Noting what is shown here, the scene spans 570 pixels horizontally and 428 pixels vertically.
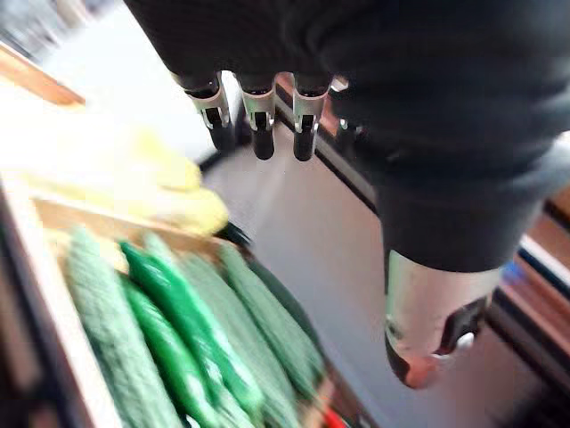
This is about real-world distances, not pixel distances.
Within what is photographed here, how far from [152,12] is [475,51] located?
0.245 ft

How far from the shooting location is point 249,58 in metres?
0.08

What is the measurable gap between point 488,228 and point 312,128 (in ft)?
0.47

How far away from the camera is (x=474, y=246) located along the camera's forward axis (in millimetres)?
66

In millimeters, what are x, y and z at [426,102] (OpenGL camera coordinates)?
(25, 22, -50)

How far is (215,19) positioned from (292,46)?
0.02 metres

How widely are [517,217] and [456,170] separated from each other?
0.067ft

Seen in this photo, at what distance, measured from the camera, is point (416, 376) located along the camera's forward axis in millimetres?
97

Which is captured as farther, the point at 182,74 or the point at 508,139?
the point at 182,74

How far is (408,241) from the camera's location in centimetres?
7.3

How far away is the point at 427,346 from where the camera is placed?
0.09 m

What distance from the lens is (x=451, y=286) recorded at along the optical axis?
0.243 ft

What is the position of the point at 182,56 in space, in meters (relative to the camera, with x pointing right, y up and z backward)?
(-0.034, 0.051, -0.083)

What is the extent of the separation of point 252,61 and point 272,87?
6.5 centimetres

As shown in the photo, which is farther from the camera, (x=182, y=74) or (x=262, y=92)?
(x=262, y=92)

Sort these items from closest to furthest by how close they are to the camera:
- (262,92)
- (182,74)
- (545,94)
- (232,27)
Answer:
(545,94)
(232,27)
(182,74)
(262,92)

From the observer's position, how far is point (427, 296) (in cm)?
7.8

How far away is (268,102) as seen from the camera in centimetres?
15.8

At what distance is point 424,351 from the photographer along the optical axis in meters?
0.09

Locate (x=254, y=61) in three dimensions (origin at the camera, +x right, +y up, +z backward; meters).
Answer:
(-0.012, 0.049, -0.082)

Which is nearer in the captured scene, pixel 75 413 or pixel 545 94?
pixel 545 94

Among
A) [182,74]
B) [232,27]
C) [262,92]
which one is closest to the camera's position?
[232,27]

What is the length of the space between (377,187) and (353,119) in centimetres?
1.8
